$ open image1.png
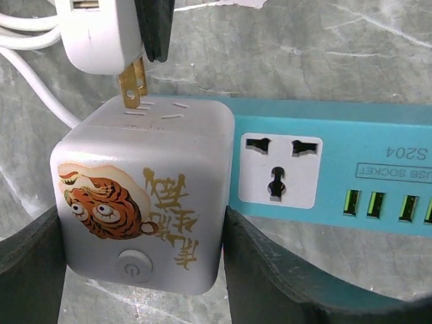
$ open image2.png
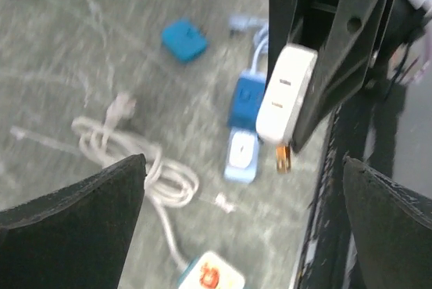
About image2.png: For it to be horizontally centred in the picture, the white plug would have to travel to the left.
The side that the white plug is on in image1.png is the left.
